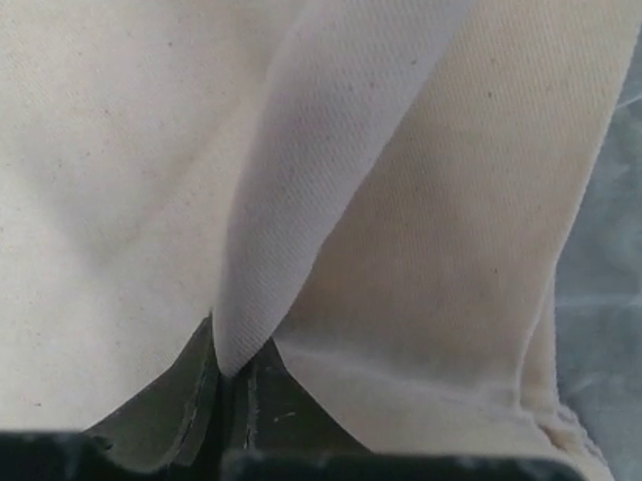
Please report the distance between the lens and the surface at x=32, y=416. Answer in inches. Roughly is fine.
7

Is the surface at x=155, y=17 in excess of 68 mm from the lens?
yes

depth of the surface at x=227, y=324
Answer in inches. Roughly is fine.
5

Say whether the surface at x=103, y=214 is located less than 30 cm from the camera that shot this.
yes

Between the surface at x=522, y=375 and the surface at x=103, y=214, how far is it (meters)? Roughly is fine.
0.11

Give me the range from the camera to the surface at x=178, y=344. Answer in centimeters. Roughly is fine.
15

